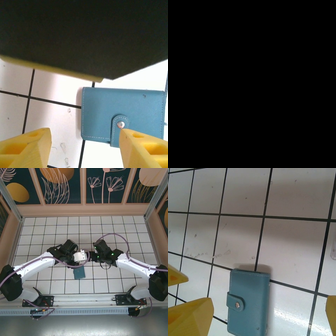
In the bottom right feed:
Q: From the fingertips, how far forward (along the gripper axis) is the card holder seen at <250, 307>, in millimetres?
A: 84
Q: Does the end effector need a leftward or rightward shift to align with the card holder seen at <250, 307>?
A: left
